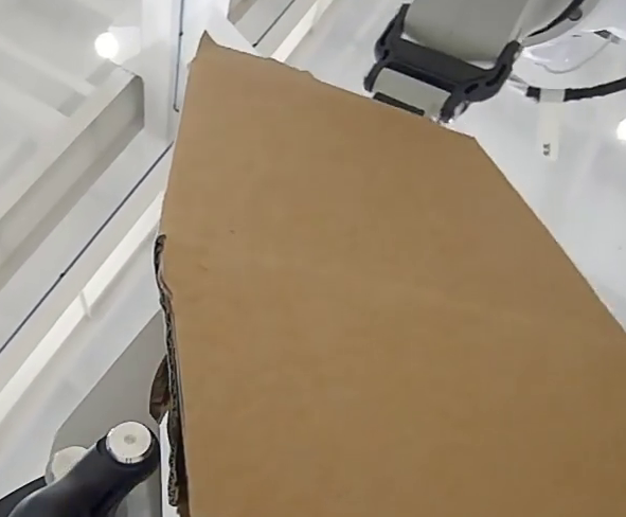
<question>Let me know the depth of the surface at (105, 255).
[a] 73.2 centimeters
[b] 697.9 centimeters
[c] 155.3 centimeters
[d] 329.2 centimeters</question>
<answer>d</answer>
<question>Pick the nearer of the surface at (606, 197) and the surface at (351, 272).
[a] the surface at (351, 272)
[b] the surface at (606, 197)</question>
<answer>a</answer>
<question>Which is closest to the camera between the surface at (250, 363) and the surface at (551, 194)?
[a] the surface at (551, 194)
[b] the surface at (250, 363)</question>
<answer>b</answer>
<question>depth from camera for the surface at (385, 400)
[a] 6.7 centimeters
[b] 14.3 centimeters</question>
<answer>a</answer>
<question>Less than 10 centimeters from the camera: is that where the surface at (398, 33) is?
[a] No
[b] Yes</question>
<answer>a</answer>
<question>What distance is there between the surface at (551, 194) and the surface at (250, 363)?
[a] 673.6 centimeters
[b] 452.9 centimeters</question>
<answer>b</answer>
